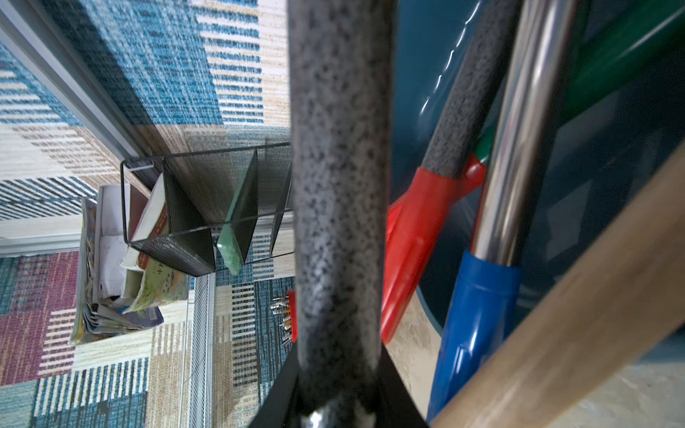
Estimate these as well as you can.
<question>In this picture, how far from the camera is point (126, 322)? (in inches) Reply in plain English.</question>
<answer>Looking through the camera, point (126, 322) is about 15.3 in away.</answer>
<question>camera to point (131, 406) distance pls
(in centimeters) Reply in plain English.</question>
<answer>The camera is separated from point (131, 406) by 57.7 cm.</answer>
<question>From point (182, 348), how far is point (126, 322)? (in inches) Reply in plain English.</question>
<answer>Point (126, 322) lies at a distance from point (182, 348) of about 12.3 in.</answer>
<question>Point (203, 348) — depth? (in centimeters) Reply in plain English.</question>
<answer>From where the picture was taken, point (203, 348) is about 64.8 cm away.</answer>
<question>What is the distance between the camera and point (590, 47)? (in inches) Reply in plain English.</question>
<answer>Seen from the camera, point (590, 47) lies at a depth of 3.8 in.</answer>
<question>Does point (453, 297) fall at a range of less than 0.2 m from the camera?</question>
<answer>Yes.</answer>
